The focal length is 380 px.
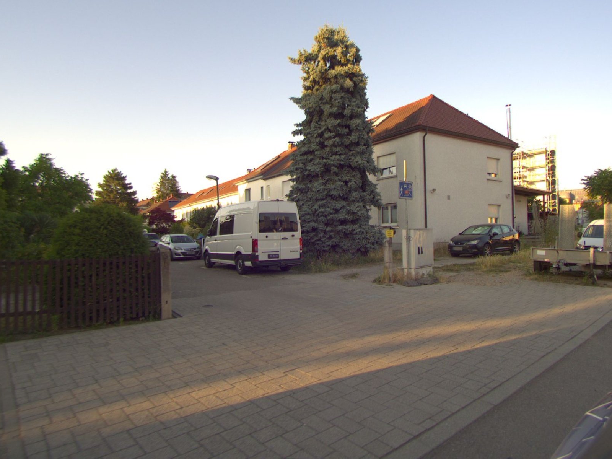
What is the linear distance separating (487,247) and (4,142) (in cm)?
1726

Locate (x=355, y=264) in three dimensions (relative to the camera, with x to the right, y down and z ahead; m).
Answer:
(1.96, 1.33, 15.11)

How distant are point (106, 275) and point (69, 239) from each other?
2.51 ft

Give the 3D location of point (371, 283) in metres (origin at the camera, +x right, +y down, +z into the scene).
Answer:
(1.77, 1.42, 10.42)

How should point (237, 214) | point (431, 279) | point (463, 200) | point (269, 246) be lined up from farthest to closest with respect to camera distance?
point (463, 200), point (237, 214), point (269, 246), point (431, 279)

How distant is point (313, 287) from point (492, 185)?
16506 millimetres

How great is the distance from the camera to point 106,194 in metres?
65.3

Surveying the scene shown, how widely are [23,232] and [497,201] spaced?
2239cm

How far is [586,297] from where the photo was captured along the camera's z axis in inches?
321

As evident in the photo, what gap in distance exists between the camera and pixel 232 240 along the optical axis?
14.0 m

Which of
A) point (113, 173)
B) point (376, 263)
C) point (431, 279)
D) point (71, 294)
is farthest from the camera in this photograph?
point (113, 173)

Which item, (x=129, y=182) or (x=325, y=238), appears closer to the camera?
(x=325, y=238)

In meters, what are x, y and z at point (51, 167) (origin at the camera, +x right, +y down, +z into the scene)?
(-13.44, -3.13, 19.58)

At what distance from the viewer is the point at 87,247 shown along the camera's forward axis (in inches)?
228

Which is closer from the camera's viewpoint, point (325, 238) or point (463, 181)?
point (325, 238)

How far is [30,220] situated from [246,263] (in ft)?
22.0

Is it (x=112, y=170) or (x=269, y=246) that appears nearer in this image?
(x=269, y=246)

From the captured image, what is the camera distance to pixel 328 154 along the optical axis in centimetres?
1614

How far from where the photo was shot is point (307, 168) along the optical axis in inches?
649

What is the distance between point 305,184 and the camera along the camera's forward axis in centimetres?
1640

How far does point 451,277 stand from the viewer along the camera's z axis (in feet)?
37.0

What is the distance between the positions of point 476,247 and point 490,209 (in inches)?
260

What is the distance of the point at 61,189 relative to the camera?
1963 centimetres
